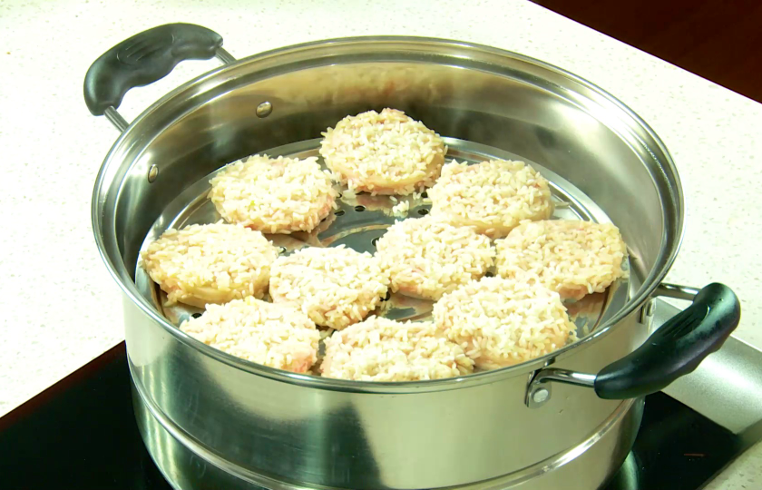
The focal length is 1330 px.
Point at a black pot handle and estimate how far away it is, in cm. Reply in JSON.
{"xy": [656, 350], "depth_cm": 57.0}
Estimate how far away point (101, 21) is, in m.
1.02
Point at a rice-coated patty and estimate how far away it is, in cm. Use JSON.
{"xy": [393, 353], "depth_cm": 64.8}
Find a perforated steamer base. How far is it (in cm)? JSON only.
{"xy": [375, 221], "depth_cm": 78.6}
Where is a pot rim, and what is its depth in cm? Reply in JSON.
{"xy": [372, 385], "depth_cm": 55.0}
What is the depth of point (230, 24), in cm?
102.1
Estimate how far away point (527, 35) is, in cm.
100.8
